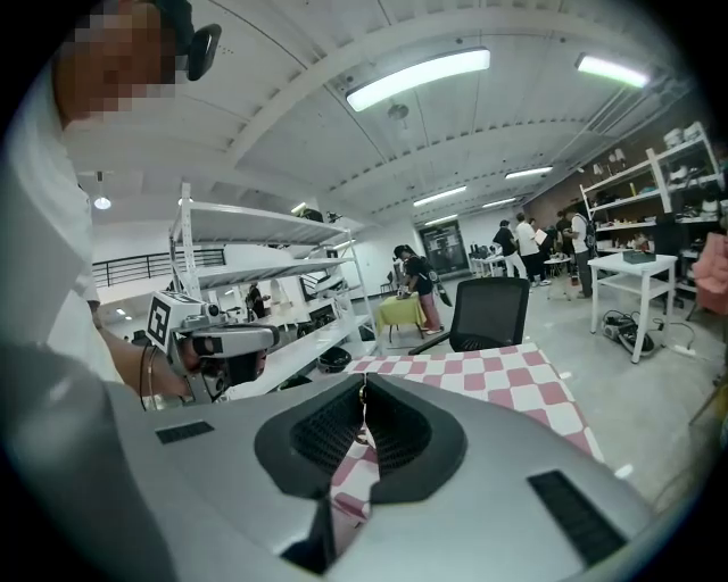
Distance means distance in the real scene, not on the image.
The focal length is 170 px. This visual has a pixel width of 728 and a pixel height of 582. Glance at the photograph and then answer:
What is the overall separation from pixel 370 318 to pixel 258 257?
4373 millimetres

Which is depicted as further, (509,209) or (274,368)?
(509,209)

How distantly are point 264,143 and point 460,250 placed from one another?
5823mm

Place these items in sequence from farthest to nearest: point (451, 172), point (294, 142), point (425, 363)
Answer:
point (451, 172) > point (294, 142) > point (425, 363)

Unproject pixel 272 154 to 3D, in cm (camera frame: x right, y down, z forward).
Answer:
(-114.5, -168.8, 164.5)

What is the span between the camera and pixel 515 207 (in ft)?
14.396

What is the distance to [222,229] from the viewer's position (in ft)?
3.668

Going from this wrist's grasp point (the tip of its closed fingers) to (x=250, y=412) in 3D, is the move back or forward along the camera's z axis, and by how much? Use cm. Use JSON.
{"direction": "back", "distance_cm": 6.0}

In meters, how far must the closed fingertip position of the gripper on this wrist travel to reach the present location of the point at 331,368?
1.944

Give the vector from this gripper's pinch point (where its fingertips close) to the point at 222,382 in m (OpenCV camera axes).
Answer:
(-0.203, 0.084, 0.085)

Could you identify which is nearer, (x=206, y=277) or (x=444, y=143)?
(x=206, y=277)

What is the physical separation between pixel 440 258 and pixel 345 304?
4754 millimetres

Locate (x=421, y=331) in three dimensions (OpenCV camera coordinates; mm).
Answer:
(865, 636, 2512)

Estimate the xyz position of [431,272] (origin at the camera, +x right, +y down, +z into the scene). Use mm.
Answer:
(970, -256, 2388)

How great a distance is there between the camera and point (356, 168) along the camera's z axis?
2.511 m

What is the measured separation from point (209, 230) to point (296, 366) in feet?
4.239

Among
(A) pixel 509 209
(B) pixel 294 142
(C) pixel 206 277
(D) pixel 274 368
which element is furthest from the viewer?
(A) pixel 509 209

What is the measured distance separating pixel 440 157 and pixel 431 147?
0.362 meters

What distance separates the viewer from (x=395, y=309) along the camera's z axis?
2585mm

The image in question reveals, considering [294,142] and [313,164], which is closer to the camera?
[294,142]

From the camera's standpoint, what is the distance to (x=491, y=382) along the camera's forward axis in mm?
408

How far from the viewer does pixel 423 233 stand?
5.638 m

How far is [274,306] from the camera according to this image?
14.490 feet

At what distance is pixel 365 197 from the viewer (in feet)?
12.033

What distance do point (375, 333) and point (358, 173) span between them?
271.7 cm

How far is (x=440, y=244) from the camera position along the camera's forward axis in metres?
5.469

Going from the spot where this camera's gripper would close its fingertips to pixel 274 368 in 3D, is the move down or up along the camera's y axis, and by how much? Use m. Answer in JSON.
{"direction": "down", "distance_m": 0.591}
